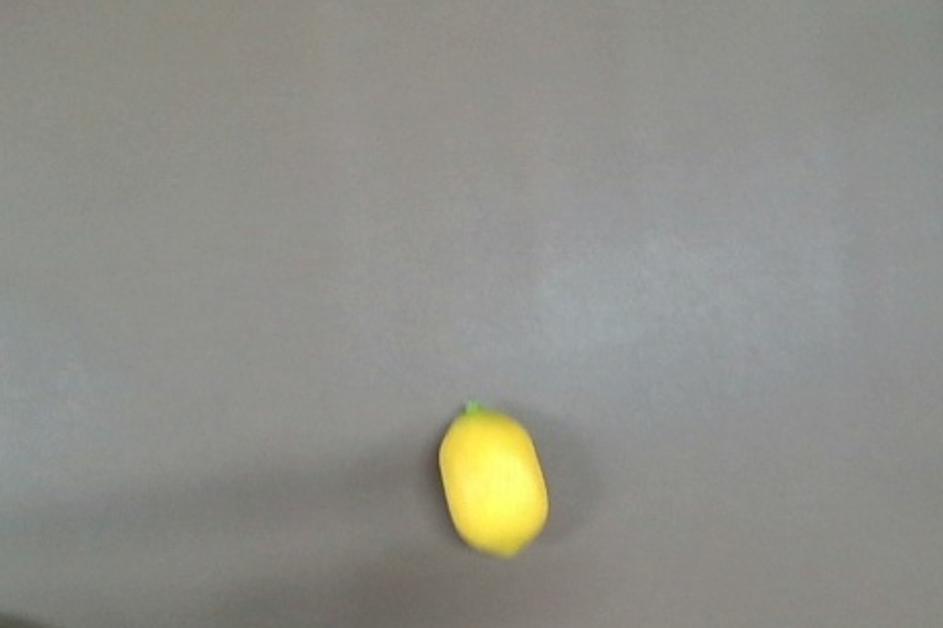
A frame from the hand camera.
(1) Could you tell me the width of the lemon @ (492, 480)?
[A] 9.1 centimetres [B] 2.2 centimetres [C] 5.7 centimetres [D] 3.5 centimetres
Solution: [C] 5.7 centimetres
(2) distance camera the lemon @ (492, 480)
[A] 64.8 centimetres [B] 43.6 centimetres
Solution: [B] 43.6 centimetres
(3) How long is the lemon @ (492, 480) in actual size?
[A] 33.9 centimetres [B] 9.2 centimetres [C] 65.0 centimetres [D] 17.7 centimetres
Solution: [B] 9.2 centimetres
